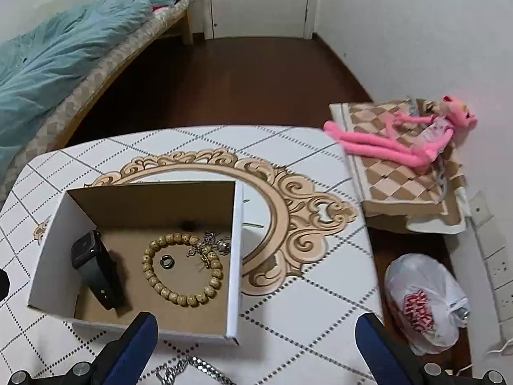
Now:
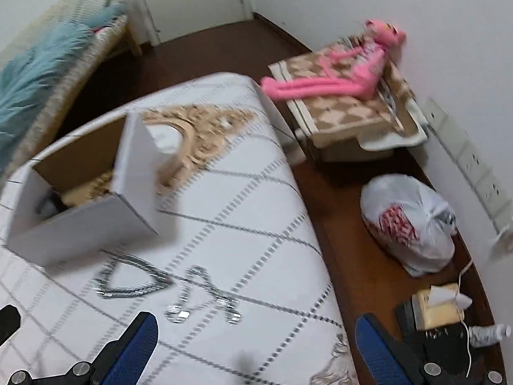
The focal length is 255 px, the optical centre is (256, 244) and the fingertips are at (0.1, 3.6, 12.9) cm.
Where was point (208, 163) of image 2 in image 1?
[304, 268]
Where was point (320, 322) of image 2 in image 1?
out of view
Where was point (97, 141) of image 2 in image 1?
[175, 196]
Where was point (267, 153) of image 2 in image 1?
[366, 275]
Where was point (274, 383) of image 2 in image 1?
out of view
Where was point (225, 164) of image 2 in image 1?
[322, 275]
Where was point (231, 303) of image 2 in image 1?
out of view
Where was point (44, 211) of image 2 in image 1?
[84, 269]
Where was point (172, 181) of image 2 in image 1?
[260, 280]
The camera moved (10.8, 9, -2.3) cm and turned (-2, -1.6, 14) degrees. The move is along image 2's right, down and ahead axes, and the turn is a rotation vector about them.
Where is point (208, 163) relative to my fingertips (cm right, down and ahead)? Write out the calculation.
In image 1: (304, 268)
Lens distortion: small
Corrected for the turn = (304, 268) rotated by (2, 1.6, -14) degrees = (315, 246)
Shift in x = 315 - 208 = 107 px
Pixels from centre = 315 - 256 = 59 px
Depth = (focal length · move right - pixels from centre · move ahead) / shift = (255 · 10.8 - 59 · (-2.3)) / 107 = (2754 - (-135.7)) / 107 = 2889.7 / 107 = 27.0 cm
Right of the camera ≈ -5.3 cm
Down from the camera ≈ -9.0 cm
Offset = (right, down, depth) - fingertips = (-5.3, -9.0, 27.0) - (0.1, 3.6, 12.9) = (-5.4, -12.6, 14.1) cm
If I closed now, would that point be between the fingertips? no
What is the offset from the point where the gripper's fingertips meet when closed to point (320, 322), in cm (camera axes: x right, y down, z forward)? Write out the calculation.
In image 1: out of view, so can't triangulate
Depth by eye ≈ 18.1 cm
Right of the camera ≈ 4.8 cm
Down from the camera ≈ 5.9 cm
Offset = (right, down, depth) - fingertips = (4.8, 5.9, 18.1) - (0.1, 3.6, 12.9) = (4.7, 2.3, 5.2) cm
If I closed now, would that point be between the fingertips? no
